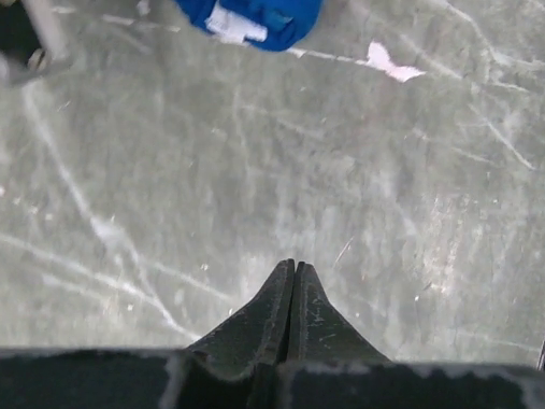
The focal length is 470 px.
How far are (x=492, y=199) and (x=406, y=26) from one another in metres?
0.106

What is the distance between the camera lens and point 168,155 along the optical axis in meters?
0.262

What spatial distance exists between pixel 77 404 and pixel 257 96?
0.764 feet

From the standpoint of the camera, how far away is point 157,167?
0.263 m

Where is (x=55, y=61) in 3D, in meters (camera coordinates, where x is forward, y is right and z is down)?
(0.157, -0.069, -0.046)

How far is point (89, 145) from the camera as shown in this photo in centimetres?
26.4

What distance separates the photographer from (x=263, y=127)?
0.840 feet

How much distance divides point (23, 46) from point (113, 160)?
0.388ft

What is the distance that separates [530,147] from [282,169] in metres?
0.139

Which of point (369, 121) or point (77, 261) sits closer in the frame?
point (369, 121)

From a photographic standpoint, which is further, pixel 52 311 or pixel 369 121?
pixel 52 311

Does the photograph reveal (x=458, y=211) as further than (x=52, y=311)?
No

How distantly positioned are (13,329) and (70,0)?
0.187 m

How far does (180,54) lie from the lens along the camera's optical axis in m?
0.255

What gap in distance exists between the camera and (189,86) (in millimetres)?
256

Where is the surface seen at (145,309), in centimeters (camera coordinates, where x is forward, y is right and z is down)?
(27.3, -7.2, 6.1)

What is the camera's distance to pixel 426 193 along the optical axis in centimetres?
25.4

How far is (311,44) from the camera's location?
249 millimetres

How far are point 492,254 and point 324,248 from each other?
97mm

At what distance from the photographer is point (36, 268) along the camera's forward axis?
0.275m

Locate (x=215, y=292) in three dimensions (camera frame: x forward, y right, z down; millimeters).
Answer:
(269, -32, 50)
